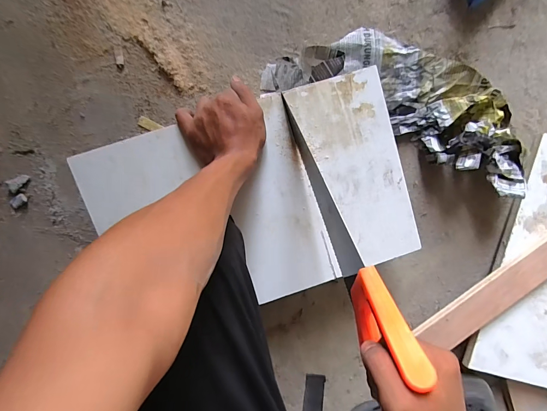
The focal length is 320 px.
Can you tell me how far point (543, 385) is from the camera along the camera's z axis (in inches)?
22.70

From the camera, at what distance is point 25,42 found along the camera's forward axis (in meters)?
0.469

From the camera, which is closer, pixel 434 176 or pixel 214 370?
pixel 214 370

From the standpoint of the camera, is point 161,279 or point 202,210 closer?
point 161,279

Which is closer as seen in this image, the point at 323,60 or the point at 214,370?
the point at 214,370

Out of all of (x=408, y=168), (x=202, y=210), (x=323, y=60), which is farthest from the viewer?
(x=408, y=168)

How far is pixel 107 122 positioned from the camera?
0.494m

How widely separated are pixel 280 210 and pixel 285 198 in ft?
0.062

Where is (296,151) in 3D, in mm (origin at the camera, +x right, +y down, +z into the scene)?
(31, -75, 433)

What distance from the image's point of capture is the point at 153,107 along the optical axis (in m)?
0.496

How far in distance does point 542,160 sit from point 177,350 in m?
0.649

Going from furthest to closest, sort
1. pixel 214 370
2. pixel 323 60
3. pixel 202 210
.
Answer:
pixel 323 60 → pixel 214 370 → pixel 202 210

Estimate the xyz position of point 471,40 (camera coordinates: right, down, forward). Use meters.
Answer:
(0.326, -0.271, 0.519)

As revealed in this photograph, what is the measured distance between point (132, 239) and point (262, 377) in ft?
0.726

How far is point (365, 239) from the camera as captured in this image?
1.506ft

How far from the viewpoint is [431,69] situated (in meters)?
0.513

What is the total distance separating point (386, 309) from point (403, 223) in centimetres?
23.1

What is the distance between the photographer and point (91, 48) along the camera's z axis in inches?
18.82

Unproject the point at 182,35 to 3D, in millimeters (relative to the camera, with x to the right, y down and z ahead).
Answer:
(-139, -260, 483)

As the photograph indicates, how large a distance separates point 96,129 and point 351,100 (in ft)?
1.284

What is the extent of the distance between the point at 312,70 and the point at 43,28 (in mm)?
407

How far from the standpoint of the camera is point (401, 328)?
24.9 cm

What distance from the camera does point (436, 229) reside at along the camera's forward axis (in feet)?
1.839
